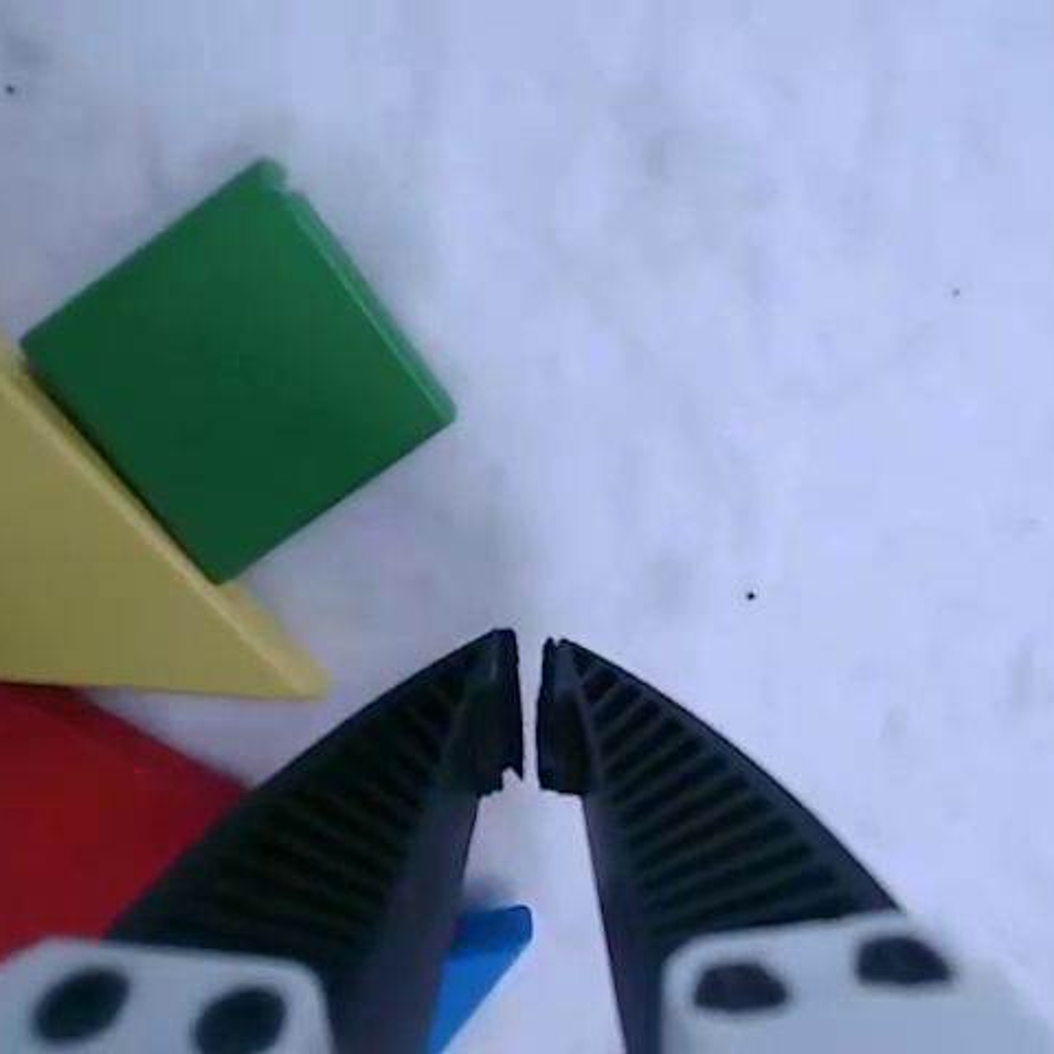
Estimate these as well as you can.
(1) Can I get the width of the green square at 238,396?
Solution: Roughly 3.6 cm.
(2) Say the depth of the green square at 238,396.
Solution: Roughly 11.4 cm.
